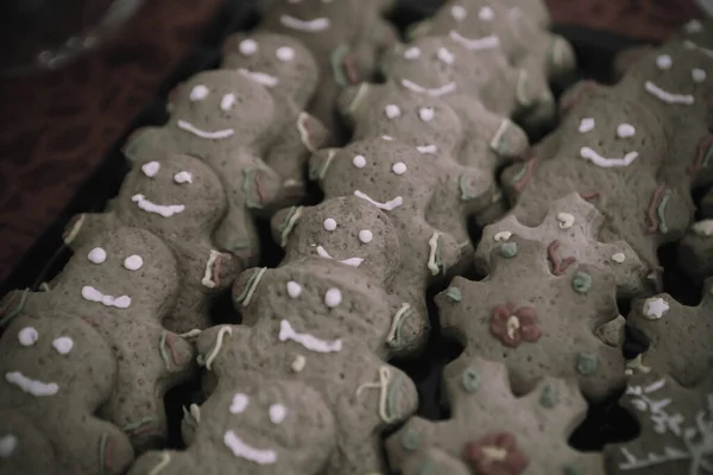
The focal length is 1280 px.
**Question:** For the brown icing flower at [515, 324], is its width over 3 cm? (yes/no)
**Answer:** no

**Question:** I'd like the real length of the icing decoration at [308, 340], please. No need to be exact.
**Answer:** approx. 2 cm

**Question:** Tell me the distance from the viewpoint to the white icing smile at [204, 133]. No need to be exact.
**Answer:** approx. 44 cm

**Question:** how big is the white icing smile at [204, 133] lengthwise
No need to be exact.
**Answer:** approx. 2 cm

